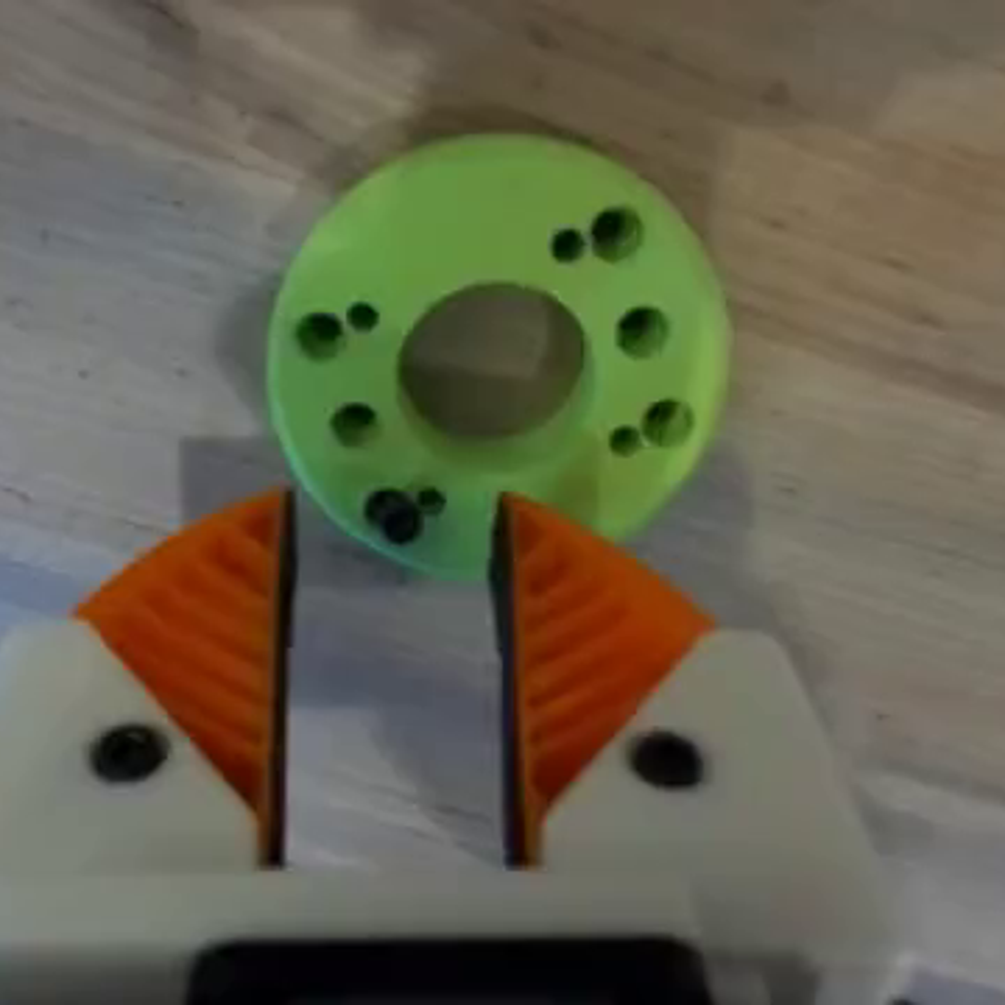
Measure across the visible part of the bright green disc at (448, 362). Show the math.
Physical size ≈ 8.8 cm
Edge pixels: (273, 410), (720, 288)
Size in the image = √((720 − 273)² + (410 − 288)²) = 463 px
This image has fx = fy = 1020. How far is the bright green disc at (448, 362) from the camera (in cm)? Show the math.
Distance = focal length × physical size / size in the image = 1020 × 8.8 / 463 = 19.4 cm
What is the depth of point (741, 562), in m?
0.23
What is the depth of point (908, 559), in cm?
23.0
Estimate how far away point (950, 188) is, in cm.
19.9
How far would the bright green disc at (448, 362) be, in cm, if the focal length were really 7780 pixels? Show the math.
Distance = focal length × physical size / size in the image = 7780 × 8.8 / 463 = 147.9 cm
